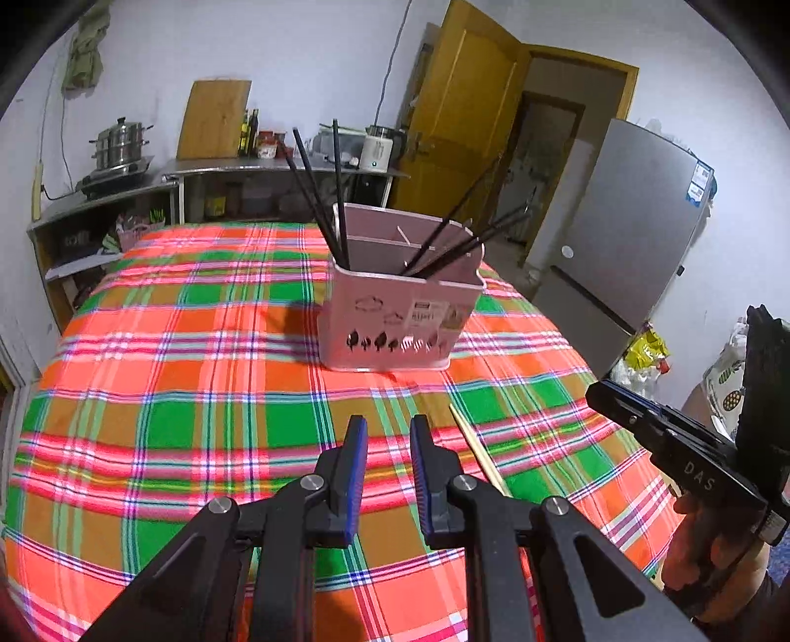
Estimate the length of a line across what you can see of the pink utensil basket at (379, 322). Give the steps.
True size ≈ 17.3 cm
Edge pixels: (389, 371), (417, 214)
Size in pixels = √((417 - 389)² + (371 - 214)²) = 159 px
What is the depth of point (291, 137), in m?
1.301
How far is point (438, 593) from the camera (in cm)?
15.8
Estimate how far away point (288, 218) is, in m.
1.457
